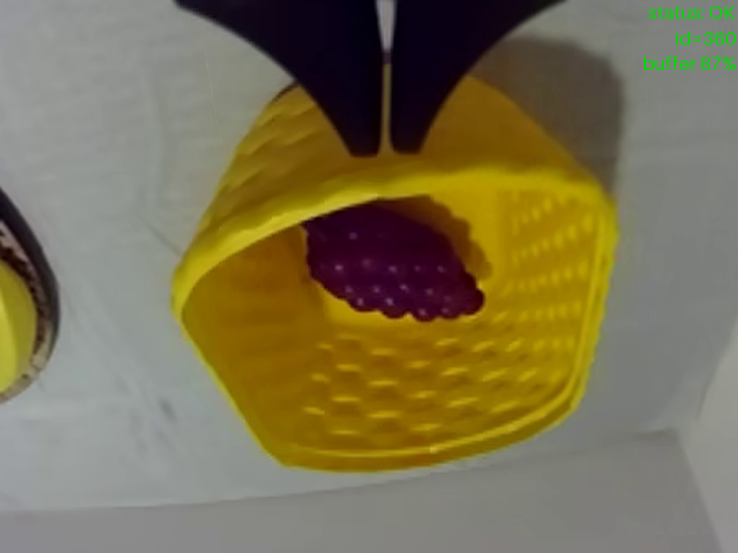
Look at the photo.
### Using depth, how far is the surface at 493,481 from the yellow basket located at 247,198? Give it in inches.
About 20.8 inches.

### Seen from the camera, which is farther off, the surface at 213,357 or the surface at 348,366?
The surface at 348,366.

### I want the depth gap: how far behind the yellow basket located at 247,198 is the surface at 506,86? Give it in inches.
About 3.4 inches.

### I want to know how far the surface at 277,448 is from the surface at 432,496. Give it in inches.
About 13.4 inches.

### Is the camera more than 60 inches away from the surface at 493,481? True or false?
False.

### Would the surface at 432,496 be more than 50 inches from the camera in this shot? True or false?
False.

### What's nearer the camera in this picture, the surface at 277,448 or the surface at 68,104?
The surface at 68,104.

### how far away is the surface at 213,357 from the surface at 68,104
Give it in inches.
About 6.1 inches.

